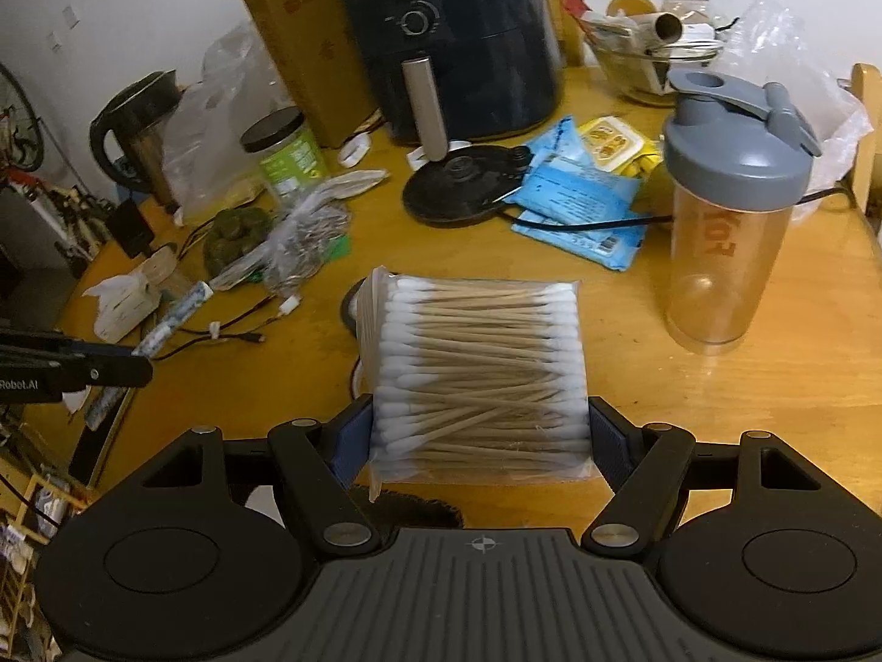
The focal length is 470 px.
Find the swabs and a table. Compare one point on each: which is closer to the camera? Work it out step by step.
Swabs: pixel (480, 369), depth ≈ 13.0 cm
Table: pixel (760, 393), depth ≈ 26.5 cm
Compare the depths: 13.0 < 26.5
Closer: swabs
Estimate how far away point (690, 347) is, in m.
0.30
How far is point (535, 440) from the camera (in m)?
0.12
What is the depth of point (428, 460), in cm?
12.0
